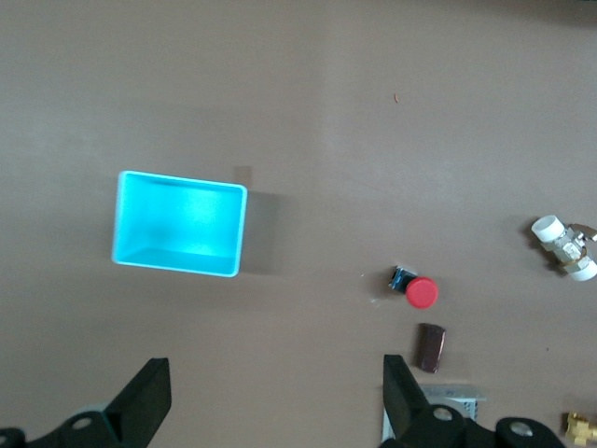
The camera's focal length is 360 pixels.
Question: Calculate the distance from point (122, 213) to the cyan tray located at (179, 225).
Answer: 0.087 m

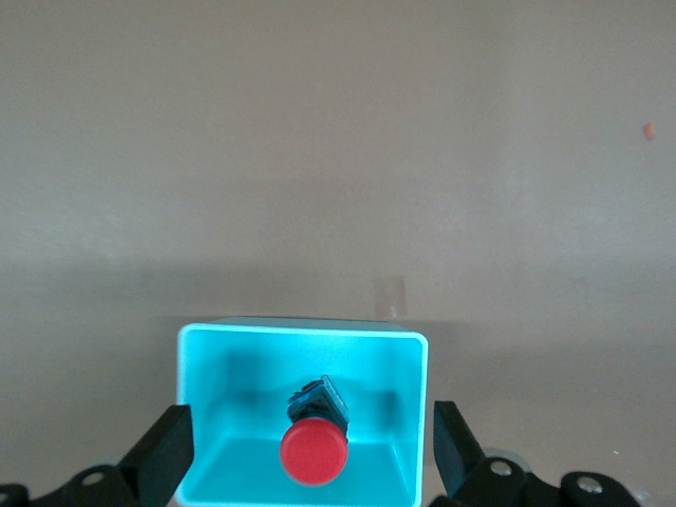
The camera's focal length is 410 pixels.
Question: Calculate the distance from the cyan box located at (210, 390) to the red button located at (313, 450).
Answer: 0.092 m

